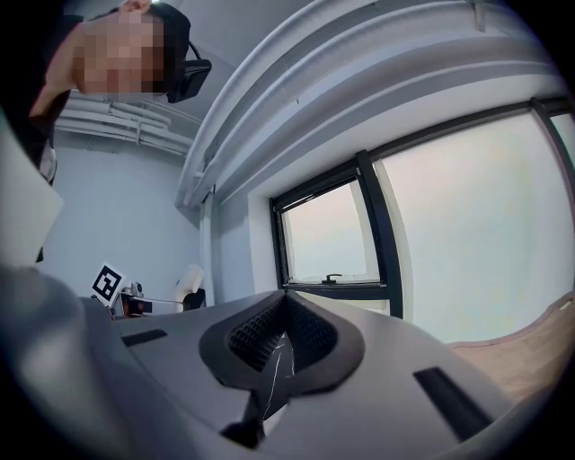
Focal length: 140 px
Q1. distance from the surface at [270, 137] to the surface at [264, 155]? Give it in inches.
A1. 8.1 inches

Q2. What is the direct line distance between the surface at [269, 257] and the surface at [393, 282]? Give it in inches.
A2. 38.6 inches

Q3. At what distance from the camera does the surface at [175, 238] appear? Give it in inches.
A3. 58.5 inches

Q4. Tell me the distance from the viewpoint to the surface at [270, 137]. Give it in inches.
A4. 34.9 inches

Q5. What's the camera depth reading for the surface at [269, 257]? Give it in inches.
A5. 48.5 inches

